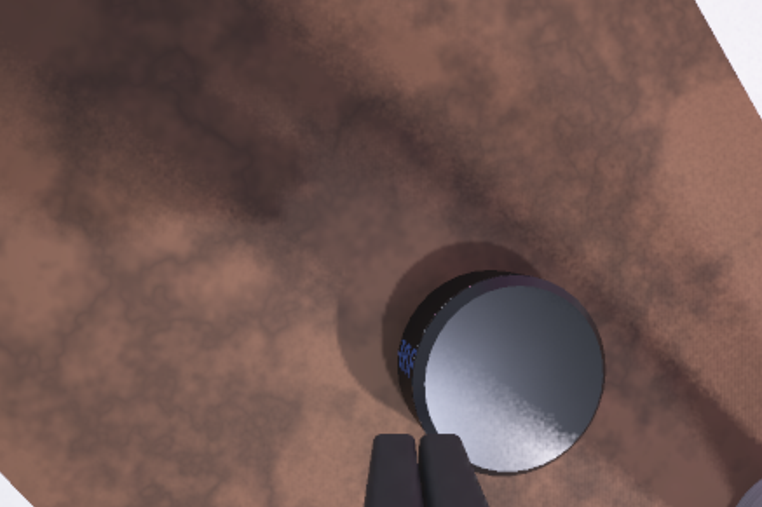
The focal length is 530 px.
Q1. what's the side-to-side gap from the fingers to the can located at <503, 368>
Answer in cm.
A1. 4.5 centimetres to the right.

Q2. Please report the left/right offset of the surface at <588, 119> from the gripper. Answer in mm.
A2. 94 millimetres to the right.

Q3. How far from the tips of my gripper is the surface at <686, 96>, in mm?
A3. 243 millimetres.

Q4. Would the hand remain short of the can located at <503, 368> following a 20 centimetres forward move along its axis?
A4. No.

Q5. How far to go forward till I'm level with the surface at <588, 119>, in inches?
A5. 6.8 inches.

